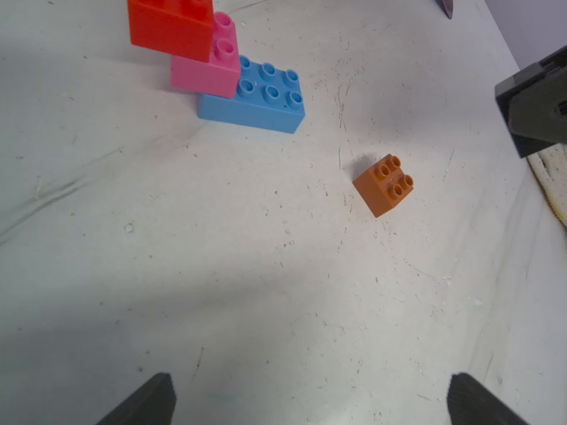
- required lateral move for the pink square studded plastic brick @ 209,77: Left.
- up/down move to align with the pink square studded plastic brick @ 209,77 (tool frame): Up 8.9 centimetres.
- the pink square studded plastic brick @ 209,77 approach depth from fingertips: 9.7 centimetres.
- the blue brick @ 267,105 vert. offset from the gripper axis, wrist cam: Up 7.5 centimetres.
